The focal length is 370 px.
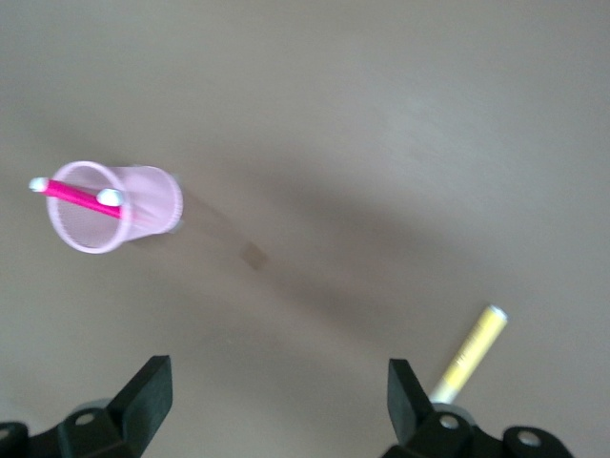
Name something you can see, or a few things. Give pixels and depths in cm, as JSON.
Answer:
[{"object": "yellow pen", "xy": [468, 353], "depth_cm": 39.0}, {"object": "magenta pen", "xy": [81, 197], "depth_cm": 34.8}]

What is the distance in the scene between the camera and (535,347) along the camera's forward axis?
378mm

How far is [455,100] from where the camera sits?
0.358m

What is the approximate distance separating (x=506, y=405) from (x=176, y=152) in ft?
1.527

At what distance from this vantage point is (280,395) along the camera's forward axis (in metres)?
0.452

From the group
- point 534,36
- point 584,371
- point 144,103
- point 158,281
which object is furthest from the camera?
point 158,281

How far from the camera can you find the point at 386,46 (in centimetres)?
36.4

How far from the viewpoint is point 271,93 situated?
397 millimetres

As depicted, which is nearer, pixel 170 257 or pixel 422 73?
pixel 422 73

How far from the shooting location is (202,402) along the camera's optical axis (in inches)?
18.88

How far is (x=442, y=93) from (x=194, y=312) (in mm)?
375

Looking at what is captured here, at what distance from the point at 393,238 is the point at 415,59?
7.05 inches

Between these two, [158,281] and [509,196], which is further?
[158,281]

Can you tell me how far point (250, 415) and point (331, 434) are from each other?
10.5 centimetres

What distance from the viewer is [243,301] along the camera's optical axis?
1.452 feet

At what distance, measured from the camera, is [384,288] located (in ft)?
1.321

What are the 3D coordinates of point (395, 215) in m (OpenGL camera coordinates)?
(0.092, 0.016, -0.388)

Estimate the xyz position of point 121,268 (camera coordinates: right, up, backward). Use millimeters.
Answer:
(-241, -49, -476)
